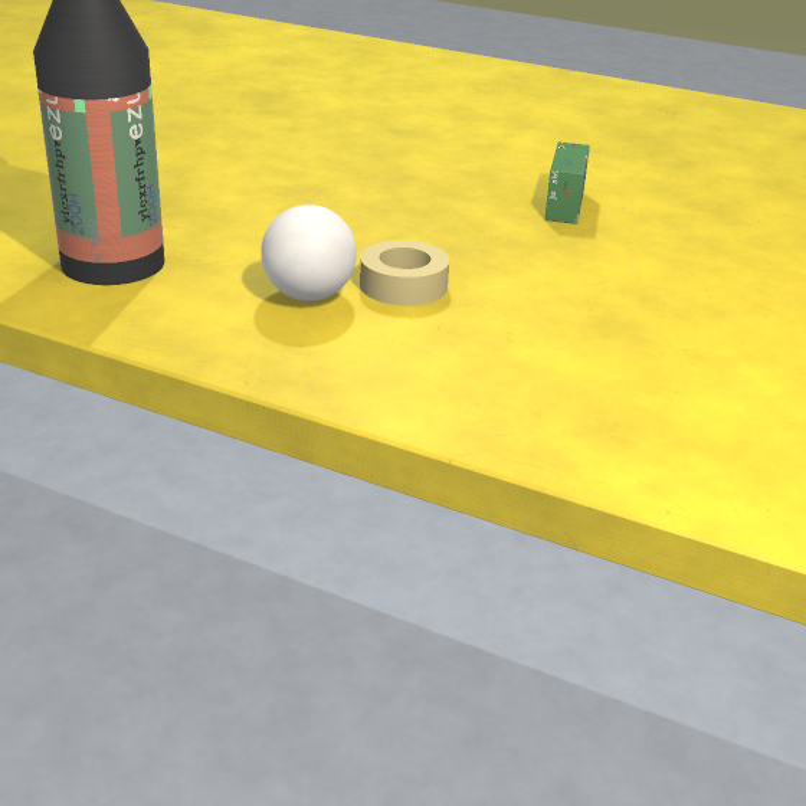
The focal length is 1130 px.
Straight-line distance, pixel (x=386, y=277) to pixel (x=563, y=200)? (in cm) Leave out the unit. 18
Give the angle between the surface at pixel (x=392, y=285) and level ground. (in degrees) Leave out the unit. 90
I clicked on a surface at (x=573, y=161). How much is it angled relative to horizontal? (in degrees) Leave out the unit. 0
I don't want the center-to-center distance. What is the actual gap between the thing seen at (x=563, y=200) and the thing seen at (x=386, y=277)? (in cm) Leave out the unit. 13
